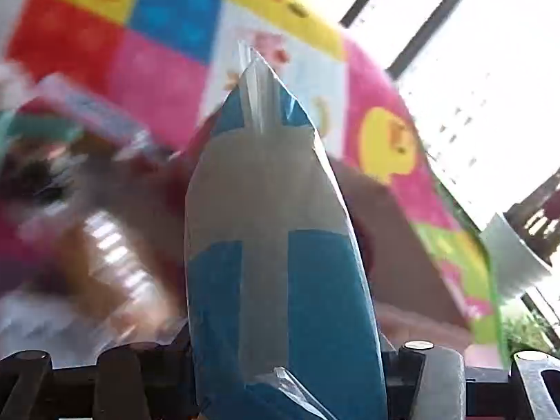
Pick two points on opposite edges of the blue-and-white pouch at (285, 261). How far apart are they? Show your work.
Actual size ≈ 3.8 cm
Opposite edges: (186, 273), (359, 253)
Size in pixels = sqrt((359 - 186)^2 + (273 - 253)^2) = 174 px
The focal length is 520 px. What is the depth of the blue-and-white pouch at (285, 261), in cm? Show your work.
Depth = focal length * actual size / size in pixels = 520 * 3.8 / 174 = 11.4 cm
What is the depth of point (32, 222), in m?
0.279
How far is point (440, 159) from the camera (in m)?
2.679
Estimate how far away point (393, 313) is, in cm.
31.8
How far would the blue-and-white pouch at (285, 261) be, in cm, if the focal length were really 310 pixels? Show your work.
Depth = focal length * actual size / size in pixels = 310 * 3.8 / 174 = 6.8 cm
